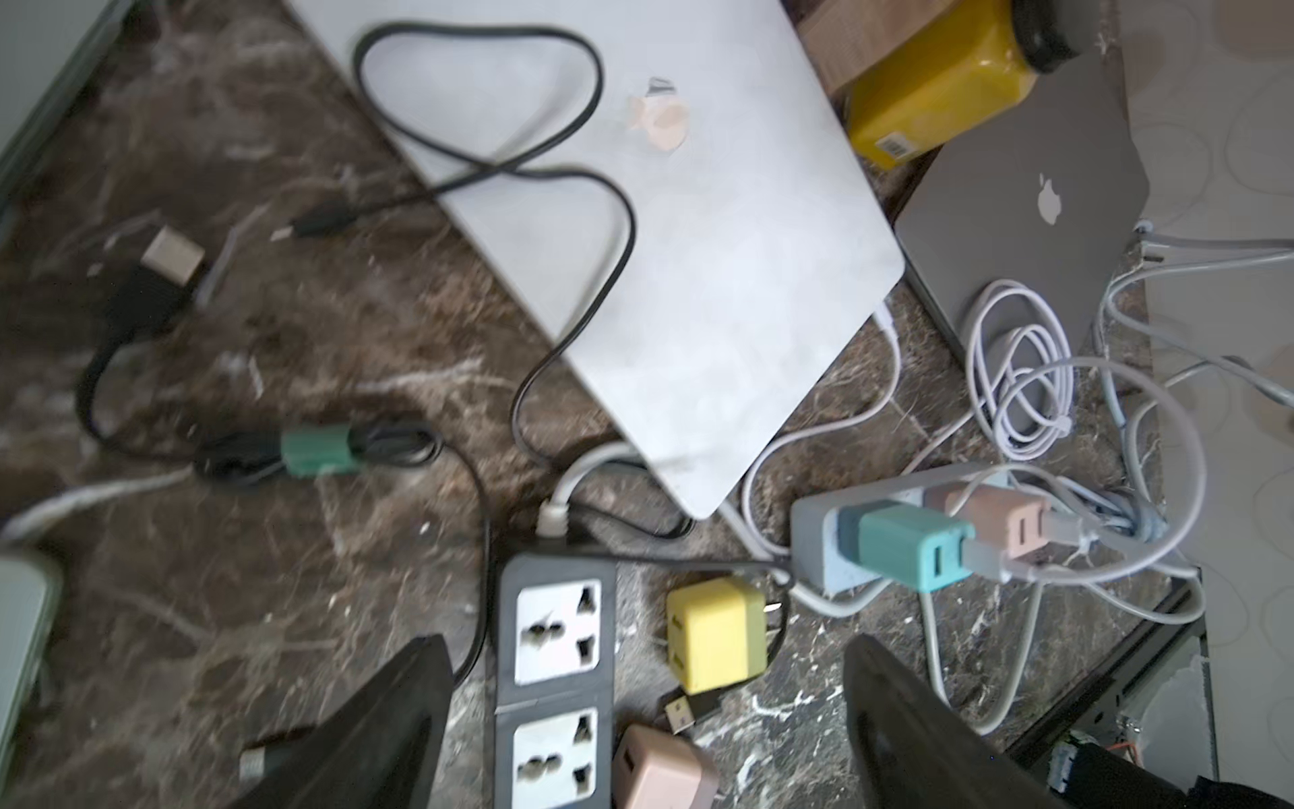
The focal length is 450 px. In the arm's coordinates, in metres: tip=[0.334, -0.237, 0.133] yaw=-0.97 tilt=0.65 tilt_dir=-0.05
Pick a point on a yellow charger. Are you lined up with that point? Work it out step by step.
Yellow charger: at (716, 621)
Spot straight below the gripper: (543, 547)
Error right in the picture ≈ 0.083 m
Error up in the picture ≈ -0.043 m
Picture right, in the arm's axes = (cos(yaw), sin(yaw)) = (cos(-0.97), sin(-0.97)) = (0.565, -0.825)
Picture up, in the arm's axes = (-sin(yaw), cos(yaw)) = (0.825, 0.565)
Move = error right × picture right + error up × picture up = 0.083 × (0.565, -0.825) + (-0.043) × (0.825, 0.565) = (0.011, -0.093) m
Target = tip + move = (0.334, -0.237) + (0.011, -0.093) = (0.345, -0.330) m
Length of the move = √(0.011² + (-0.093)²) = 0.094 m
Lined up (within 0.02 m)? 0.094 ≥ 0.02, so no
